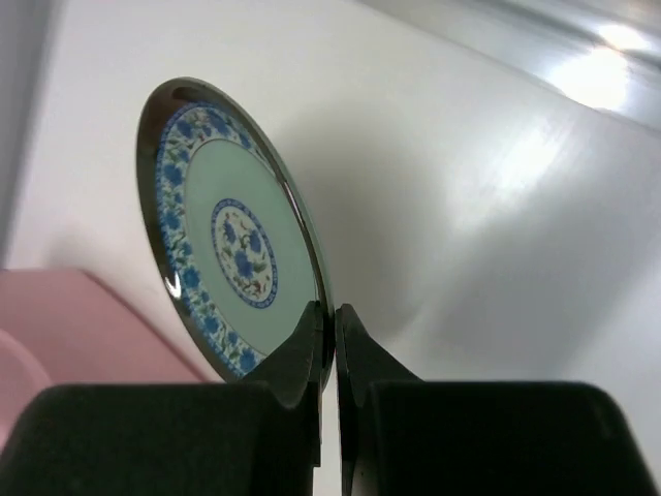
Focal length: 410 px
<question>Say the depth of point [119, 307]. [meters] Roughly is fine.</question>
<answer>0.36 m</answer>
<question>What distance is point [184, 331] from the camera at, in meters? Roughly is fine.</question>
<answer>0.35 m</answer>
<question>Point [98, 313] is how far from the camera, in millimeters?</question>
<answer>336 mm</answer>
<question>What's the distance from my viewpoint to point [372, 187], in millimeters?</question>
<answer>262 mm</answer>
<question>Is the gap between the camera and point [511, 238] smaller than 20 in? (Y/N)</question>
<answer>Y</answer>
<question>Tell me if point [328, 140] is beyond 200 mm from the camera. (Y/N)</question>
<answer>Y</answer>
